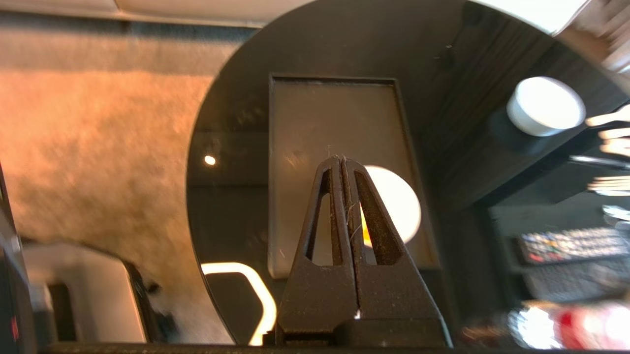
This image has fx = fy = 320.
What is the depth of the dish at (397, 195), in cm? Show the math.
Physical size ≈ 10.3 cm
Opposite edges: (384, 168), (416, 232)
Apparent size = √((416 - 384)² + (232 - 168)²) = 72 px
Distance = focal length × physical size / apparent size = 320 × 10.3 / 72 = 45.8 cm
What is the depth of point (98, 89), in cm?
108.2
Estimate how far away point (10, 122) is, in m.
1.037
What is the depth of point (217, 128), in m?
0.538
